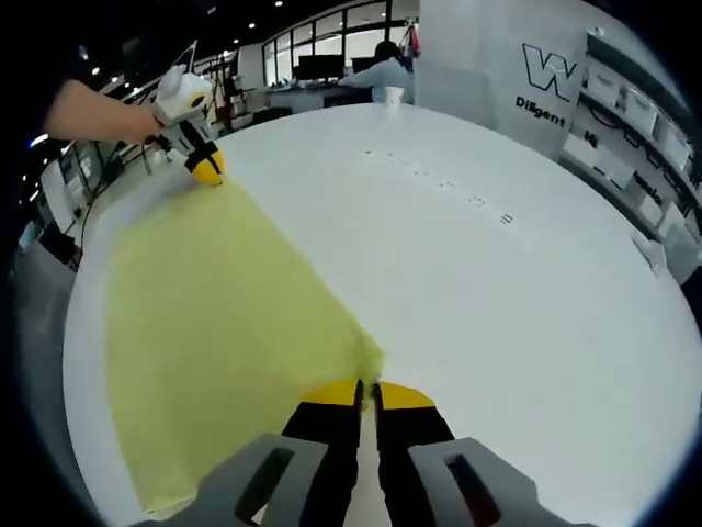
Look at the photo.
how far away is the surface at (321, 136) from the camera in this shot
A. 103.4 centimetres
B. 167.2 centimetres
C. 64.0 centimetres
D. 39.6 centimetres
D
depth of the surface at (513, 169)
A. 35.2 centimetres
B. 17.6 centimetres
A
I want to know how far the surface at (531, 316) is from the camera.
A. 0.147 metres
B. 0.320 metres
A
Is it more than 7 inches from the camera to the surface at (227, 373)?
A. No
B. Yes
A
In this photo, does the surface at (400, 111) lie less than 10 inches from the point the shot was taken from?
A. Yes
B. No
B
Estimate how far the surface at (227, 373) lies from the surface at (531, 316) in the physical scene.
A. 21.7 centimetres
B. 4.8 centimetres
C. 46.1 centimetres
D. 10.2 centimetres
A
